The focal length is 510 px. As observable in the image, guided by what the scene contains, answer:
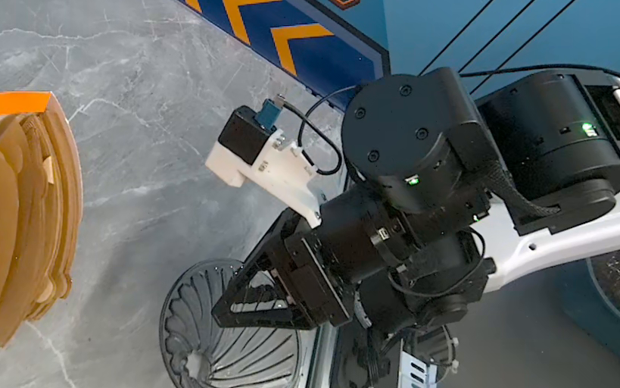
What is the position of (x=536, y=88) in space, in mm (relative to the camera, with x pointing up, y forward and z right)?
(62, 322, 137)

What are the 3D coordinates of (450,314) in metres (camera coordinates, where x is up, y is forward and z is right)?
(-0.095, 0.459, 0.118)

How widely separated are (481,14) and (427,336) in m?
0.371

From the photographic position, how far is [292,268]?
34.4 cm

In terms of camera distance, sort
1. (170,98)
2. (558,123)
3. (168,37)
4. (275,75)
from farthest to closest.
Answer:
(275,75) > (168,37) > (170,98) > (558,123)

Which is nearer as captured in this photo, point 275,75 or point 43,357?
point 43,357

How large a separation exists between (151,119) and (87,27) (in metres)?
0.125

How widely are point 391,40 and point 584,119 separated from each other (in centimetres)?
41.3

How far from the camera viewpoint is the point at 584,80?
0.329m

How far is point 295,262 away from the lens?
0.343 m

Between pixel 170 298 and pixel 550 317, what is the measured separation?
0.535m

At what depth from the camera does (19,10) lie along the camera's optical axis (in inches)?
19.43

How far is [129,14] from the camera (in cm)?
57.7

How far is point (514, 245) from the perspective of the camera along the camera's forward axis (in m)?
0.443

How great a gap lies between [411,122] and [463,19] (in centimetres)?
43.8

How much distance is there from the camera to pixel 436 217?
333 mm

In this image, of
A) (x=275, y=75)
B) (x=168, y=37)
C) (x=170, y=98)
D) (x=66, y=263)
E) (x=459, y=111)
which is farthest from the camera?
(x=275, y=75)

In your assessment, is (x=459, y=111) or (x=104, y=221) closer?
(x=459, y=111)

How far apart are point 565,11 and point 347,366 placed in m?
0.464

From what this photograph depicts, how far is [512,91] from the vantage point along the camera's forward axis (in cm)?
33.4

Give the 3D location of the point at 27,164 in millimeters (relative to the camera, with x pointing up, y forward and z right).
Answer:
(20, 335, -196)

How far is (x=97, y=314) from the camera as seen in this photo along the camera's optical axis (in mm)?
404
